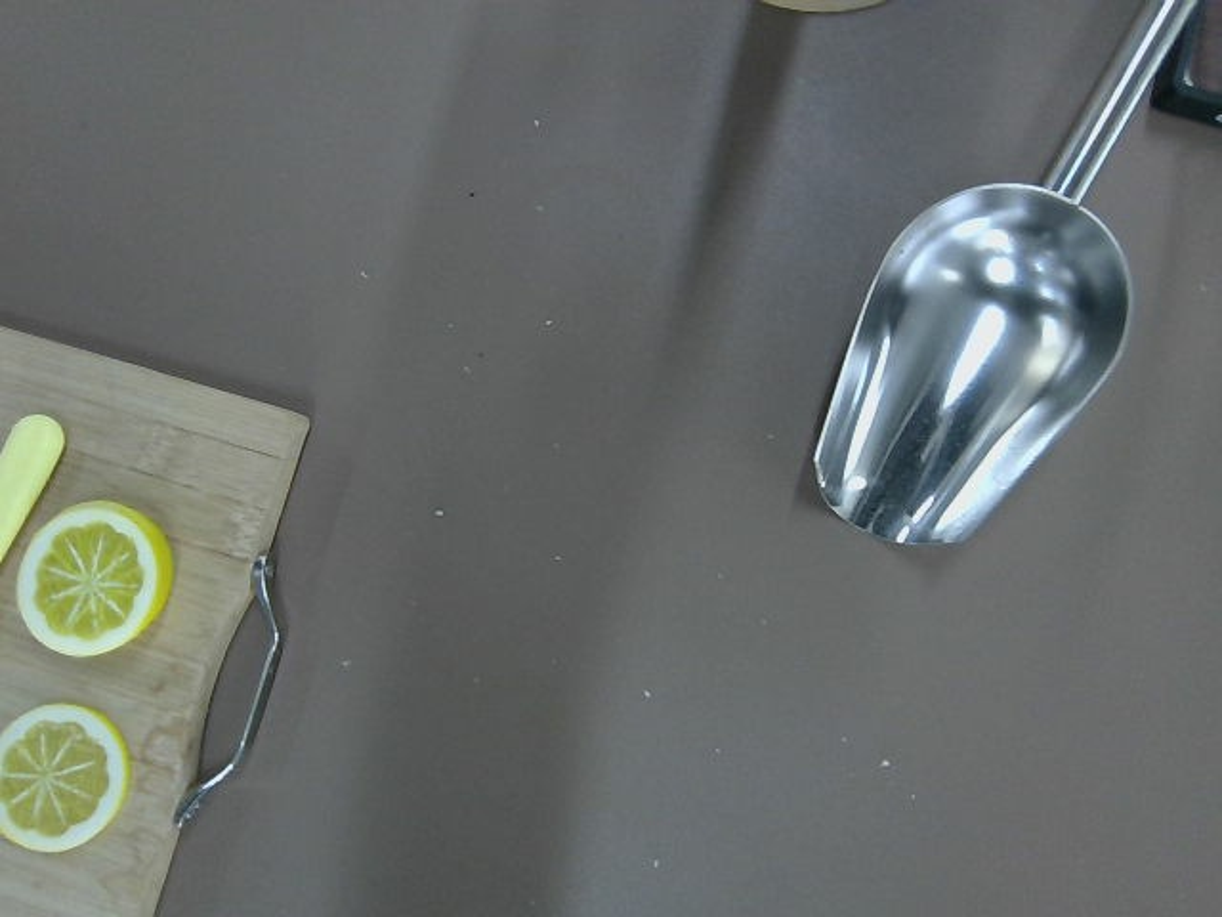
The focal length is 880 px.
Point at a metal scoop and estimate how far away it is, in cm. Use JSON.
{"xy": [976, 365], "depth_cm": 36.0}
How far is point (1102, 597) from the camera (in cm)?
37.1
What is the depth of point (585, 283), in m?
0.390
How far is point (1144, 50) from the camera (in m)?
0.340
